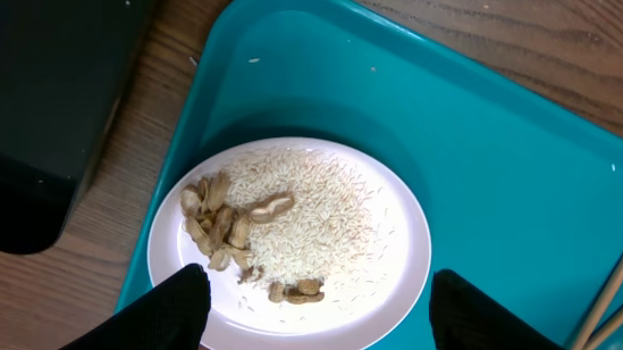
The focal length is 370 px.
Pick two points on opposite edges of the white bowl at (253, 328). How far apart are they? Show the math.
Actual size ≈ 18.1 cm
Edge pixels: (148, 247), (430, 247)
Size in pixels = 430 - 148 = 282 px
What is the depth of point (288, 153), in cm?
22.4
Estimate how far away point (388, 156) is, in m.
0.239
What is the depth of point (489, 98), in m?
0.227
